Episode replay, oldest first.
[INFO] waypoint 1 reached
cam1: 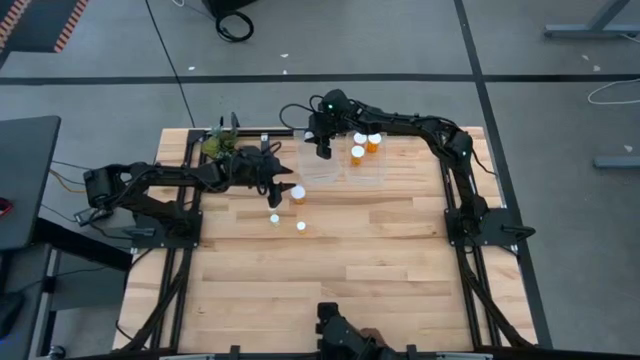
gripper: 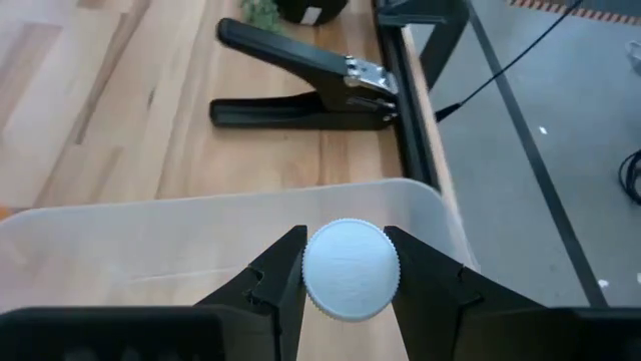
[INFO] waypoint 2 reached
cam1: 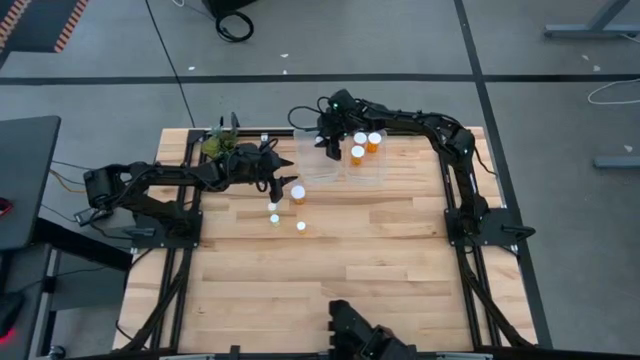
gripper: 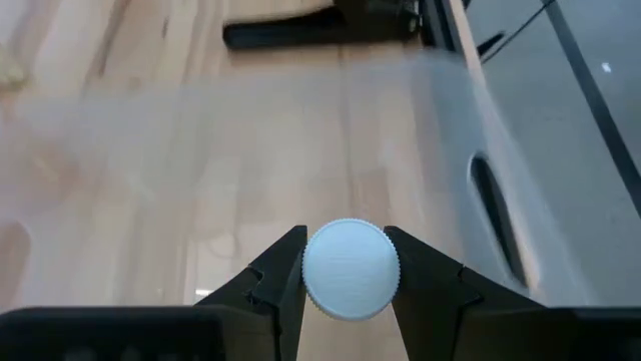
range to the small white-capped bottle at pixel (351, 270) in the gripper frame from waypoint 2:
8 cm
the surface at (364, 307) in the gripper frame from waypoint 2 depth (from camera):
8 cm
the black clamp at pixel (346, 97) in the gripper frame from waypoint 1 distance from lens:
24 cm
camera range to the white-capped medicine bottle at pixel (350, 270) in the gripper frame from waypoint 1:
8 cm
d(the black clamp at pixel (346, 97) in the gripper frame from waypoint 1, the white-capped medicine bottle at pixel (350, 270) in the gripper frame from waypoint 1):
18 cm
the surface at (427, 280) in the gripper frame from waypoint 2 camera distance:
7 cm
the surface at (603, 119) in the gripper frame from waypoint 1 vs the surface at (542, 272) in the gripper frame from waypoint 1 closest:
the surface at (542, 272) in the gripper frame from waypoint 1
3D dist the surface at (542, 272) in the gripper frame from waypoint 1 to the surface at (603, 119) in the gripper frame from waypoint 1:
100 cm
